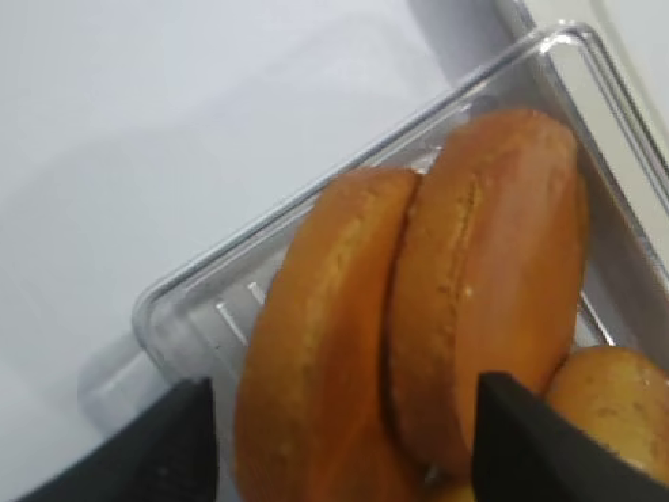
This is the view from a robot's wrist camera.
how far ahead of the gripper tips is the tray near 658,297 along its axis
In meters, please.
0.087
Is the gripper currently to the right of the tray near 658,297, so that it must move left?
no
